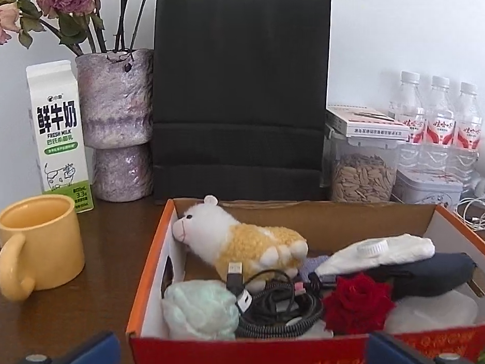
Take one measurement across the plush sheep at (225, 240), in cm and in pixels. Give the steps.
Physical size ≈ 13.3 cm
Edge pixels: (177, 220), (297, 271)
Apparent size = √((297 - 177)² + (271 - 220)²) = 130 px
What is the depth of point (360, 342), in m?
0.23
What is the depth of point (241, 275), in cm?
33.9
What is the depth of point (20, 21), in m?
0.41
